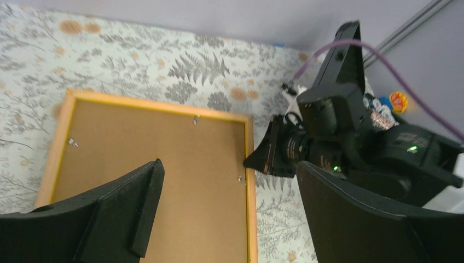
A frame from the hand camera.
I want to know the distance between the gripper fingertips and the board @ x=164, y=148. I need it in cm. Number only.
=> 30.1
